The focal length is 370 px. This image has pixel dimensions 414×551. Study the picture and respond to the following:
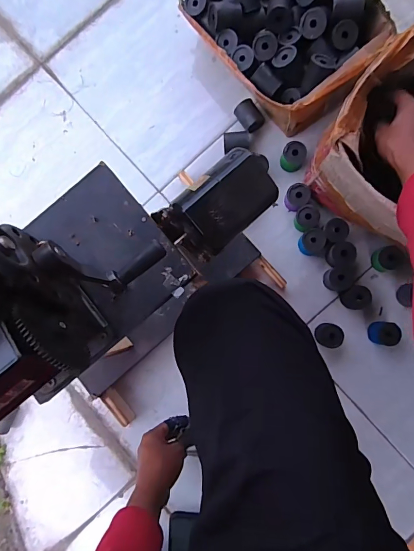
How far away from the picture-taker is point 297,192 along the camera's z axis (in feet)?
2.277

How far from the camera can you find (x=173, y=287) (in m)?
0.356

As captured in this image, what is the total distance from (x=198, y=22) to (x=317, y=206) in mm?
412

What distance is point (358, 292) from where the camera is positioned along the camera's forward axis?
661 millimetres

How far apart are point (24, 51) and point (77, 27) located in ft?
0.428

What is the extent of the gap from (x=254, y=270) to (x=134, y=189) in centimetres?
29.8

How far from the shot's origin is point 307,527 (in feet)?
1.183

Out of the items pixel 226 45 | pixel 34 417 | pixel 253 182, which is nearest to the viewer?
pixel 253 182

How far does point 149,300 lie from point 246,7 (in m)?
0.611

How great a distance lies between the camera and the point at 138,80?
2.588ft

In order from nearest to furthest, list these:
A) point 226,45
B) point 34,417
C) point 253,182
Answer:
1. point 253,182
2. point 226,45
3. point 34,417

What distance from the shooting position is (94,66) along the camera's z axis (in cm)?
80.7

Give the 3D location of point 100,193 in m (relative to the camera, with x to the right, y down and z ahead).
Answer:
(-0.107, -0.082, 0.371)

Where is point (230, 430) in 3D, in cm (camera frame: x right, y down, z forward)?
(2.5, 16.5, 39.2)

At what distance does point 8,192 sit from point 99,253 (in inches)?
21.90

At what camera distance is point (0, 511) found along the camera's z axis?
762 mm

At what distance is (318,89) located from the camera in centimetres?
63.8

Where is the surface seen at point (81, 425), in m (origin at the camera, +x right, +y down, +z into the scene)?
(-0.250, 0.299, 0.737)

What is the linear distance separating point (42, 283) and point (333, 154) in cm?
44.4

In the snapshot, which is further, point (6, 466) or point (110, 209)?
point (6, 466)

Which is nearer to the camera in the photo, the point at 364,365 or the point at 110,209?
the point at 110,209

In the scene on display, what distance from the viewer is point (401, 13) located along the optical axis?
68.3 cm
